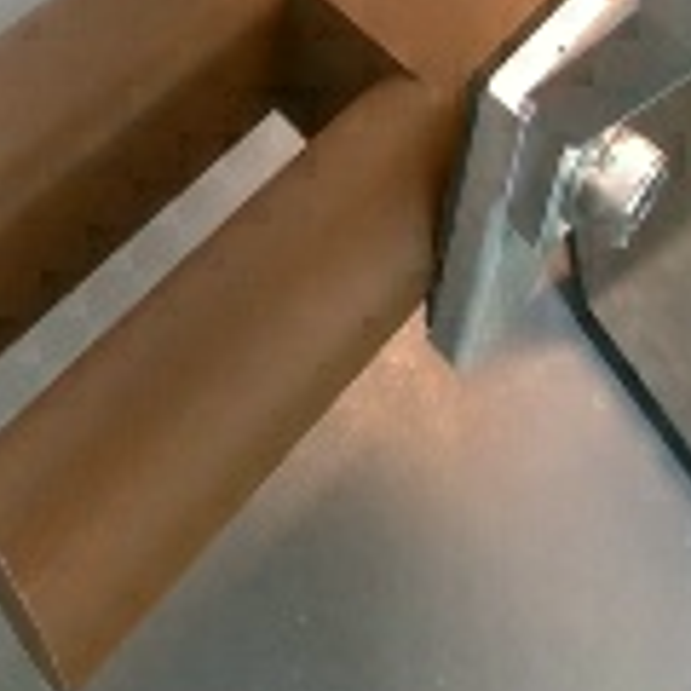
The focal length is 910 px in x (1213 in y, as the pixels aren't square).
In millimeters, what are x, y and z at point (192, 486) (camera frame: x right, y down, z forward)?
(-20, 14, 116)

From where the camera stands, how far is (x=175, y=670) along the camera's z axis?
0.681 ft

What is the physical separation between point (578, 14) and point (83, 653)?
0.287ft

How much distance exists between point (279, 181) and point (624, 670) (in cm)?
13.8

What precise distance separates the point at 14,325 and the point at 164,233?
0.415ft

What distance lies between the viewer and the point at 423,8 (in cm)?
15.4

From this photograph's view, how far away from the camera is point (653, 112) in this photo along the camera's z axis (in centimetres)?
26.0

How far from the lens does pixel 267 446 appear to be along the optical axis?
12.4cm

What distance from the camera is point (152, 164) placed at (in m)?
0.147

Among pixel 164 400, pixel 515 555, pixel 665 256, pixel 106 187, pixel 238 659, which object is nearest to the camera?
pixel 164 400

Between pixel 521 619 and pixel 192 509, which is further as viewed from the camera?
pixel 521 619

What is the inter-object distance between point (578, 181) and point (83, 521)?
7.1 cm

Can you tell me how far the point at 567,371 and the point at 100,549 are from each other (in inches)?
6.85

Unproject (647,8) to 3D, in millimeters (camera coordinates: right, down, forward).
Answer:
(37, -31, 115)

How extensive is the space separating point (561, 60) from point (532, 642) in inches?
5.25

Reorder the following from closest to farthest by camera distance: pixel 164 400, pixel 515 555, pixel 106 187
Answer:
pixel 164 400 → pixel 106 187 → pixel 515 555

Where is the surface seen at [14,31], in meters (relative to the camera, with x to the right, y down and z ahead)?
(-0.054, -0.038, 0.141)

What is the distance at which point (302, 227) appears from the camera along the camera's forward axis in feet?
0.425

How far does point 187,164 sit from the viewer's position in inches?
6.10

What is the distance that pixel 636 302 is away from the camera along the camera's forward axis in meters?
0.260

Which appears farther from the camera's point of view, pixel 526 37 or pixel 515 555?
pixel 515 555

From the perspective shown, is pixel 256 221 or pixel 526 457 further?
pixel 526 457

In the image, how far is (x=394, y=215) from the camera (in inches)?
5.32
